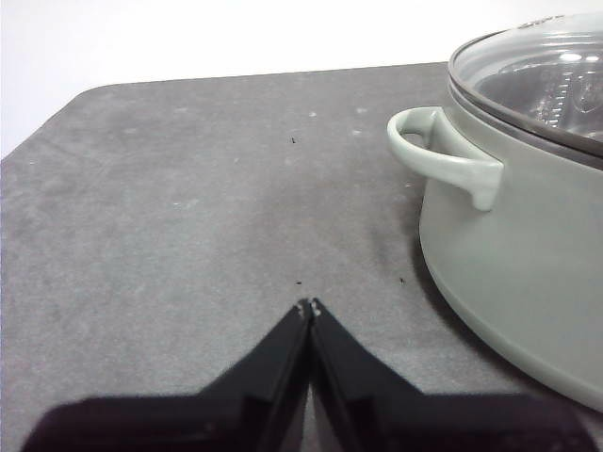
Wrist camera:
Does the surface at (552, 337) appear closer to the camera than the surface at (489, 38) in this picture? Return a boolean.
true
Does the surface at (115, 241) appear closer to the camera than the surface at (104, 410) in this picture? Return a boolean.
false
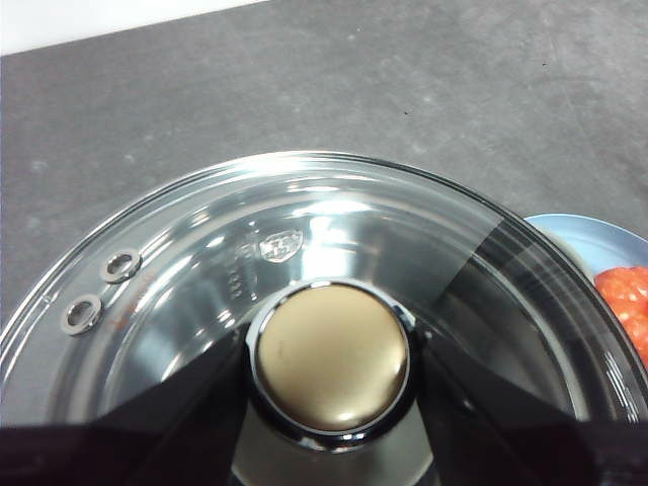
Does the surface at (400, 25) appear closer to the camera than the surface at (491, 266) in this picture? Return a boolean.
false
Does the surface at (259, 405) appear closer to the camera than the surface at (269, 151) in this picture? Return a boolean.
true
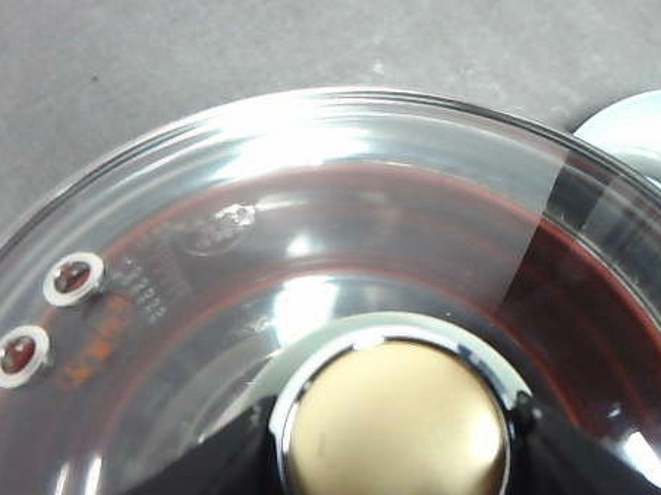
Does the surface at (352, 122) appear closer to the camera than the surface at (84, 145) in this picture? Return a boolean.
true
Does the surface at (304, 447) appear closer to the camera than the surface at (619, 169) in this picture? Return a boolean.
true
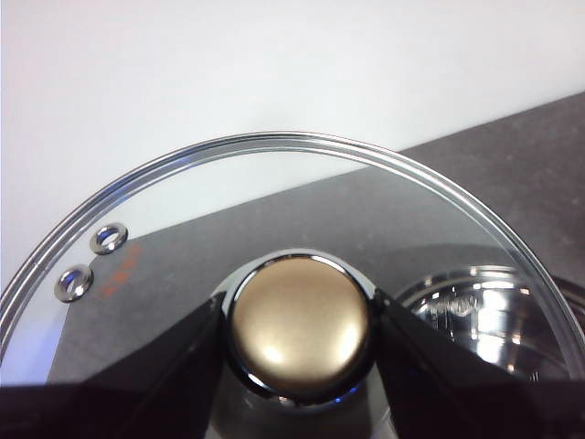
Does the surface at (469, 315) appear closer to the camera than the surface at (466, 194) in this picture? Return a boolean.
false
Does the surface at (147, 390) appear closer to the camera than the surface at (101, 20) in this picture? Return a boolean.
true
